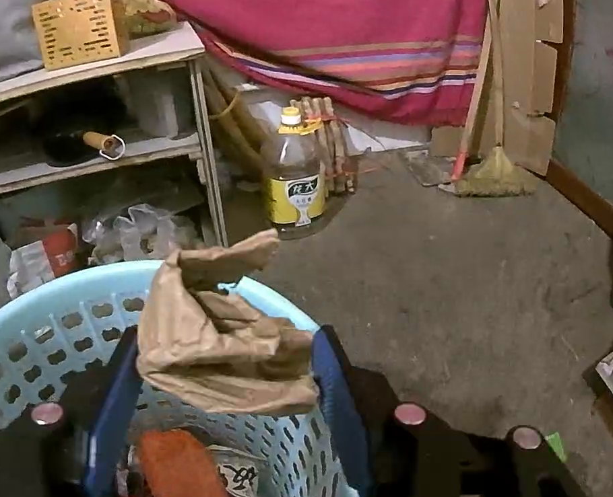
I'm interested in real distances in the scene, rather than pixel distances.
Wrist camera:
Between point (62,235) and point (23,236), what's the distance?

~111 millimeters

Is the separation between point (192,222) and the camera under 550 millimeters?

no

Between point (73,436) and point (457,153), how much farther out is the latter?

~1318 millimeters

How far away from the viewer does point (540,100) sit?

~1225 millimeters

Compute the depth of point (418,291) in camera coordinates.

~954 millimeters

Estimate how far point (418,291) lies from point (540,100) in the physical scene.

~872 millimeters

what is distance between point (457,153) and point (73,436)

~1489 millimeters

